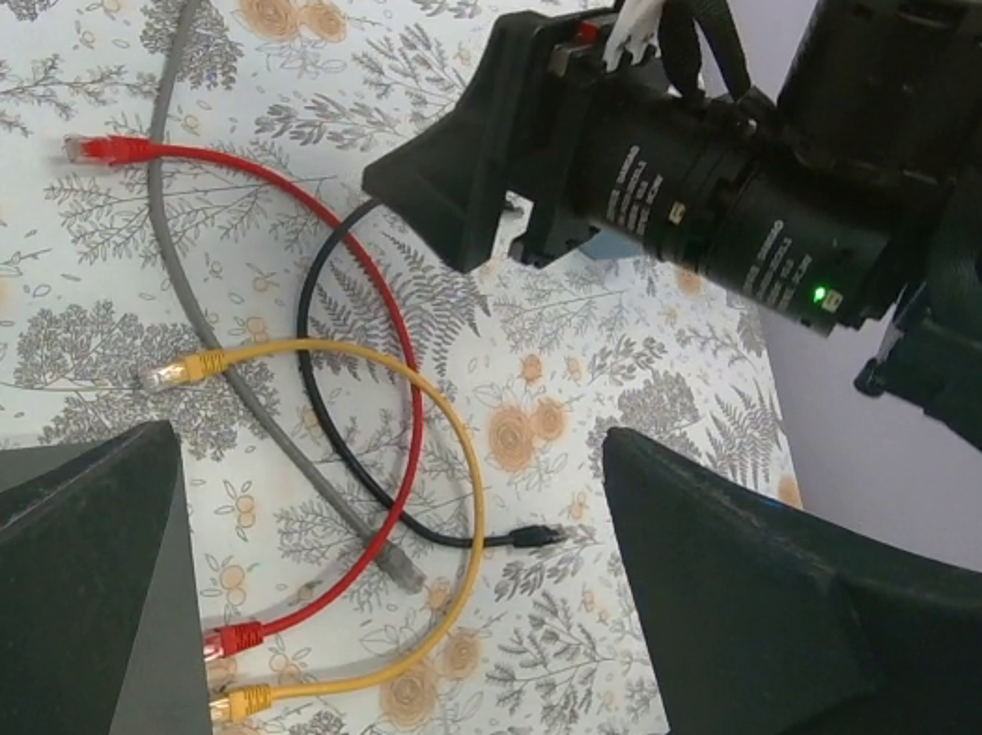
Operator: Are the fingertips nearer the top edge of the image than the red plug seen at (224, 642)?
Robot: yes
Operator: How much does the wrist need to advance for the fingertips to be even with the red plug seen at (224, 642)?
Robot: 1.3 in
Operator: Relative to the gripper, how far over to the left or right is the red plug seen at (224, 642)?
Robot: 3.1 in to the left
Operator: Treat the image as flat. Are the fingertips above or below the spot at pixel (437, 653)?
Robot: above
